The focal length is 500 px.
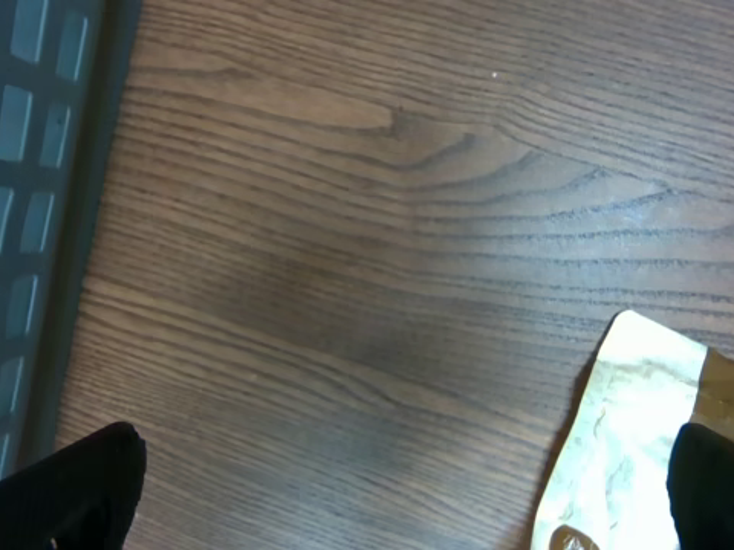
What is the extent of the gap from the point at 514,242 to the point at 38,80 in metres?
0.205

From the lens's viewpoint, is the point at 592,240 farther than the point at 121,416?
No

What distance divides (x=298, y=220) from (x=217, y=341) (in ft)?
0.247

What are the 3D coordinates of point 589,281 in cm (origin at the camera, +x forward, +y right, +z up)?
(22.6, 10.5, -0.3)

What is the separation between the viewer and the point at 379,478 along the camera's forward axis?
24.9 cm

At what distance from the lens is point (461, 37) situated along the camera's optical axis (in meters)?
0.230

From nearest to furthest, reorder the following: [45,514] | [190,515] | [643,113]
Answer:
[45,514], [643,113], [190,515]

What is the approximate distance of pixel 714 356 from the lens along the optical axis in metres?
0.217

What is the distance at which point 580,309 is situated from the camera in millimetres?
228

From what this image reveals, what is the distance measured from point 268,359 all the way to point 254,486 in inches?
2.67

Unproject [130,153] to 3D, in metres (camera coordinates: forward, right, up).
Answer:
(0.262, -0.120, 0.062)

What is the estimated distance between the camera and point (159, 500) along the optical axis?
271mm

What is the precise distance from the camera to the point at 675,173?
21.7 centimetres

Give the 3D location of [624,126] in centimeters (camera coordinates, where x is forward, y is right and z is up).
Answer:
(22.0, 11.8, 6.9)

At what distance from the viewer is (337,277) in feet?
0.810

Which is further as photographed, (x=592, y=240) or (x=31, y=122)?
(x=592, y=240)

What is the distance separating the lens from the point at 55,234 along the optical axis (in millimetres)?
227

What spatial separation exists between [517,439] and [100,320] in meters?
0.223

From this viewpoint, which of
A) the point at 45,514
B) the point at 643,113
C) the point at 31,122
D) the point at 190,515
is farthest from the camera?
the point at 190,515

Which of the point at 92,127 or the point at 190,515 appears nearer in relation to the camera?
the point at 92,127

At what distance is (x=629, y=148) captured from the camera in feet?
0.722

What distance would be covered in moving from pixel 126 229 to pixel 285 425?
130mm

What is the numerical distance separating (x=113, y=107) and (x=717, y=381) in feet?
1.045
